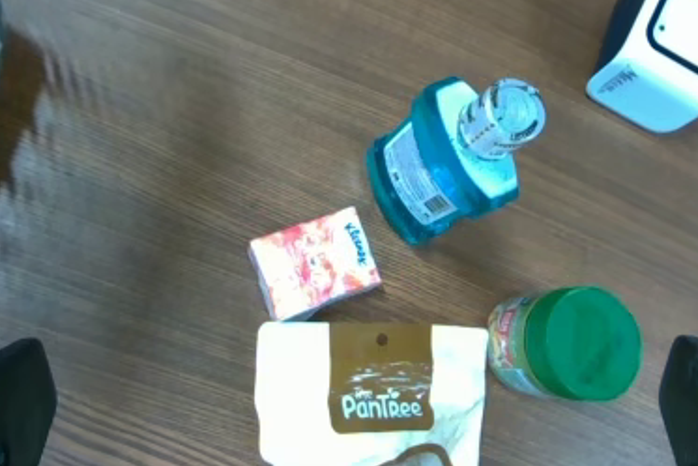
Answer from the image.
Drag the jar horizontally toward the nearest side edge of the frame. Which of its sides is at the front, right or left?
right
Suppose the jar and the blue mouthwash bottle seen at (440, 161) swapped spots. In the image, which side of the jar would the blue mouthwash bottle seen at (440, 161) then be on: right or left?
right
